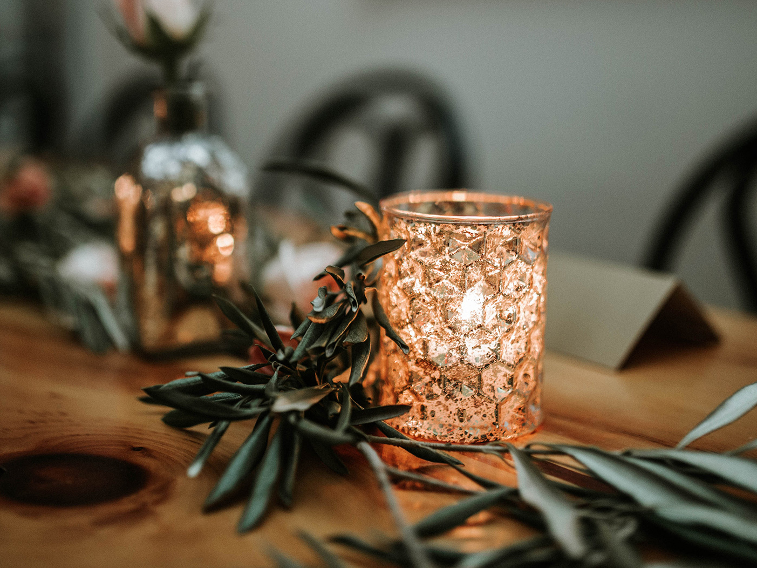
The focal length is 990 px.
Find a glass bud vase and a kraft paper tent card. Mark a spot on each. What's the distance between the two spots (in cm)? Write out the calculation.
Glass bud vase: at (181, 224), depth ≈ 47.7 cm
Kraft paper tent card: at (616, 309), depth ≈ 46.8 cm
Difference across the image ≈ 21.2 cm
Depth difference = 47.7 − 46.8 = 0.9 cm
Straight-line distance = √(difference across the image² + depth difference²) = √(21.2² + 0.9²) = 21.2 cm
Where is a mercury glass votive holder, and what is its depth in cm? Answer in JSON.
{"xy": [464, 313], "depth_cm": 36.2}
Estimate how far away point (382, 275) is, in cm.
38.5
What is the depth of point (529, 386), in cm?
37.3
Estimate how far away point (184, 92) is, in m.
0.48
